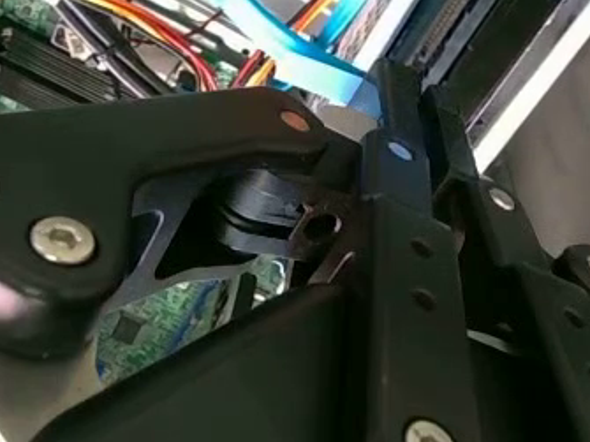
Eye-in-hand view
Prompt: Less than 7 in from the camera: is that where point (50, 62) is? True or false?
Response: false

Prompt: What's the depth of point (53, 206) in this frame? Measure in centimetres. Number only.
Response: 7.8

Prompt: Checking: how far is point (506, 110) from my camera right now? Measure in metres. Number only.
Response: 0.170

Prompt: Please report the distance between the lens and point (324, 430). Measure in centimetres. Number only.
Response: 7.3

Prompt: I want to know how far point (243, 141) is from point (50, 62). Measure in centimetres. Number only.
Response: 25.3

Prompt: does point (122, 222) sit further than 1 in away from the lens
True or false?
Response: true

